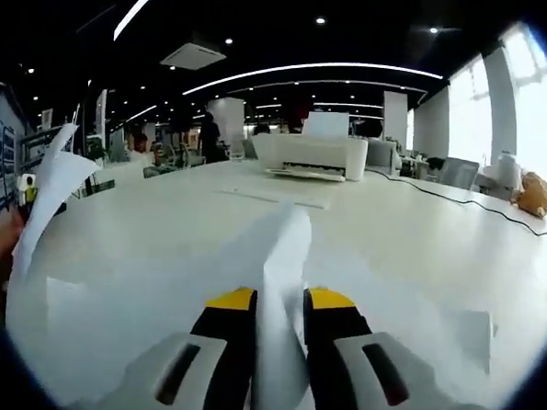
Operator: Give me the range from the camera to point x=139, y=174. Roughly is fine.
Robot: It's 175 centimeters away.
Operator: Give me the range from the camera to point x=416, y=299. Roughly is fine.
Robot: It's 13 centimeters away.
Operator: Give me the range from the camera to point x=307, y=139. Roughly is fine.
Robot: It's 64 centimeters away.
Operator: Give me the range from the camera to point x=187, y=220. Roughly is fine.
Robot: It's 31 centimeters away.
Operator: Give me the range from the camera to point x=259, y=87. Roughly is fine.
Robot: It's 480 centimeters away.
Operator: Give me the range from the camera to point x=272, y=168. Roughly is fine.
Robot: It's 75 centimeters away.
Operator: Checking: how far is point x=307, y=139 from point x=259, y=87? Roughly is fine.
Robot: approx 522 centimeters
